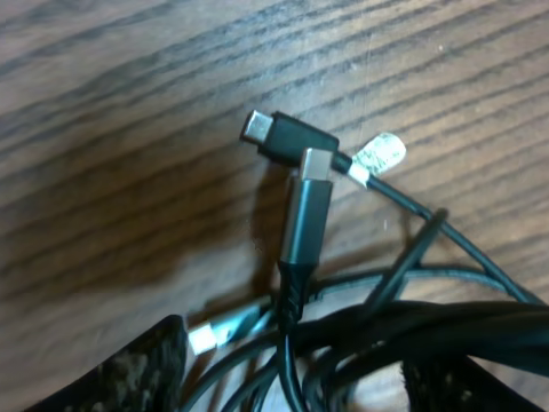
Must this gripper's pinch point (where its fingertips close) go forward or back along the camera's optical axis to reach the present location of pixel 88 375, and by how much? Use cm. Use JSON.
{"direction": "back", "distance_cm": 3.0}

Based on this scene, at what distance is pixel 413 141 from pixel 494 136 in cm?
3.2

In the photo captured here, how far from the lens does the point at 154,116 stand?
106 millimetres

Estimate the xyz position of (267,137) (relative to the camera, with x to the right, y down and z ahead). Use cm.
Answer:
(-0.2, -1.9, 10.7)

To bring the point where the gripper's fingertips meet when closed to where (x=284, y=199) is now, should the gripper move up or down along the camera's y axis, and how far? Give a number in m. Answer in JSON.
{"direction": "up", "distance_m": 0.036}

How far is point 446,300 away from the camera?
5.27 inches

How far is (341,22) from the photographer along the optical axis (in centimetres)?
10.9

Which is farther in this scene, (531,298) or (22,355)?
(531,298)

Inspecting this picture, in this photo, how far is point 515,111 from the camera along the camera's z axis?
124 millimetres

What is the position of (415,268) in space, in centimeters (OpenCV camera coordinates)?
(5.0, 2.2, 12.9)

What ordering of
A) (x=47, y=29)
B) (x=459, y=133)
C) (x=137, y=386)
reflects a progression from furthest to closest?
(x=459, y=133) > (x=47, y=29) > (x=137, y=386)

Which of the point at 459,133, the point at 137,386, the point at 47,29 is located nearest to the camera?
the point at 137,386

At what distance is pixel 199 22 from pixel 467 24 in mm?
84

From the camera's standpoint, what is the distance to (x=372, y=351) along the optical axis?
3.32 inches

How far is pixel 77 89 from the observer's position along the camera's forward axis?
0.334 ft

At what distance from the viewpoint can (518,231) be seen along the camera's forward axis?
0.134 m

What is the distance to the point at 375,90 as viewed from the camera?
115 millimetres

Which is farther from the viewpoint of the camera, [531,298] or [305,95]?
[531,298]

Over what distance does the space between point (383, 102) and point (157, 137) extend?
0.070 metres

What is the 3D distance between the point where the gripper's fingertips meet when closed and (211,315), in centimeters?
3.5

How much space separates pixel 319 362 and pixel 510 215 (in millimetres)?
91

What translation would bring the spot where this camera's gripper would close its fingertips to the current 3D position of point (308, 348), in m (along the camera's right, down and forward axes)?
(0.004, 0.007, 0.011)

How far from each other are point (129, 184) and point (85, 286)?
0.033m

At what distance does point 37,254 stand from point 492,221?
14.8 centimetres

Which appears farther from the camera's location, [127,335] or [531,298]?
[531,298]

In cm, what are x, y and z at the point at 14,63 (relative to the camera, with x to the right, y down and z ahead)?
(-6.6, -3.6, 9.9)

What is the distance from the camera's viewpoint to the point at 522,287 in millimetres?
138
